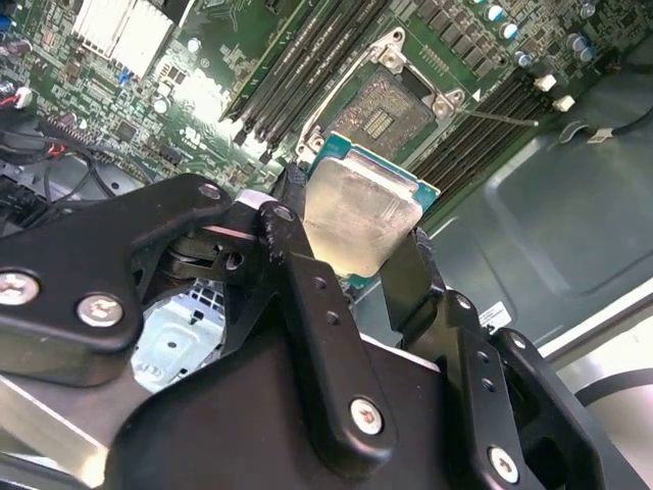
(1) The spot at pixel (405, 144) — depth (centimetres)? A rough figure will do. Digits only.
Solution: 28
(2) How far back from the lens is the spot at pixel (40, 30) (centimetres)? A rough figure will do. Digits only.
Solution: 24
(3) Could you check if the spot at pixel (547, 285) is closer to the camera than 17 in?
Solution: Yes.
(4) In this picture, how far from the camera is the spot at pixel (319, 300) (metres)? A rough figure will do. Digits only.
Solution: 0.08
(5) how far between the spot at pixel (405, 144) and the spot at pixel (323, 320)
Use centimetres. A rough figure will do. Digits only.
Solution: 23
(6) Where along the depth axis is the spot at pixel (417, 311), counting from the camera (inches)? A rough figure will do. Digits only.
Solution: 5
